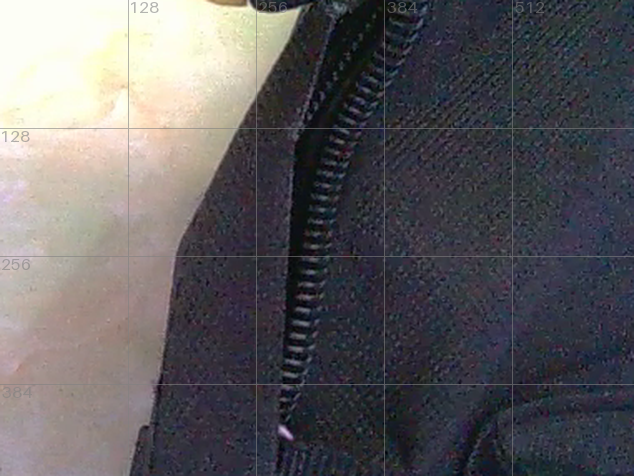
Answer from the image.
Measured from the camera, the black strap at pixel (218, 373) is 11.8 centimeters away.
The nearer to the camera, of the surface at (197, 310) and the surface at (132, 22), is the surface at (197, 310).
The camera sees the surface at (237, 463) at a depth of 11.9 centimeters.
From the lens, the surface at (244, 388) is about 11.8 centimeters away.
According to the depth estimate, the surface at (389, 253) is 15.3 centimeters from the camera.
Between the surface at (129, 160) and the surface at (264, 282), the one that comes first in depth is the surface at (264, 282).
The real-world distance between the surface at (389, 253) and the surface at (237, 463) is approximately 6.0 centimeters.
